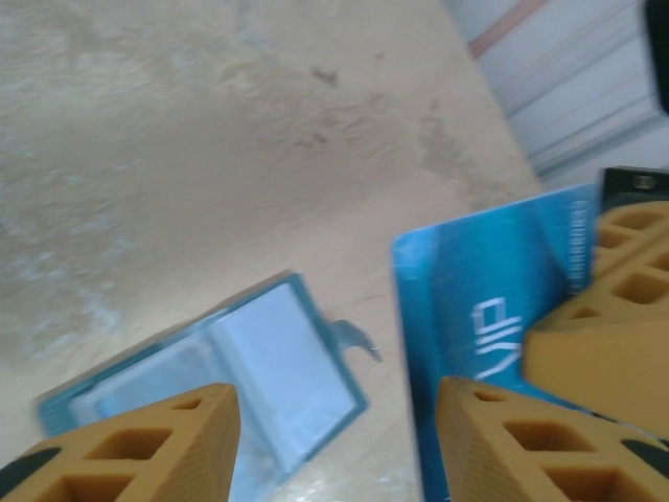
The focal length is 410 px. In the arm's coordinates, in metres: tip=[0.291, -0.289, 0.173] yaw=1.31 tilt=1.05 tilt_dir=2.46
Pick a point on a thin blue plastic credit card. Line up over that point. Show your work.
Thin blue plastic credit card: pixel (486, 303)
Going straight down, the gripper lands at: (155, 424)
Gap right in the picture ≈ 0.022 m
Gap up in the picture ≈ 0.019 m
Picture right, in the arm's axes = (cos(yaw), sin(yaw)) = (cos(1.31), sin(1.31)) = (0.258, 0.966)
Picture up, in the arm's axes = (-sin(yaw), cos(yaw)) = (-0.966, 0.258)
Move = gap right * picture right + gap up * picture up = 0.022 * (0.258, 0.966) + 0.019 * (-0.966, 0.258) = (-0.013, 0.026) m
Target = tip + move = (0.291, -0.289) + (-0.013, 0.026) = (0.278, -0.263) m
Length of the move = sqrt((-0.013)^2 + 0.026^2) = 0.029 m
Lined up to begin with (within 0.02 m)? 0.029 >= 0.02, so no
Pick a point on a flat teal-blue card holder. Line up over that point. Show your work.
Flat teal-blue card holder: pixel (262, 378)
Going straight down, the gripper lands at: (155, 424)
Gap right in the picture ≈ 0.054 m
Gap up in the picture ≈ 0.027 m
Picture right, in the arm's axes = (cos(yaw), sin(yaw)) = (cos(1.31), sin(1.31)) = (0.258, 0.966)
Picture up, in the arm's axes = (-sin(yaw), cos(yaw)) = (-0.966, 0.258)
Move = gap right * picture right + gap up * picture up = 0.054 * (0.258, 0.966) + 0.027 * (-0.966, 0.258) = (-0.012, 0.059) m
Target = tip + move = (0.291, -0.289) + (-0.012, 0.059) = (0.279, -0.230) m
Length of the move = sqrt((-0.012)^2 + 0.059^2) = 0.060 m
Lined up to begin with (within 0.02 m)? 0.060 >= 0.02, so no
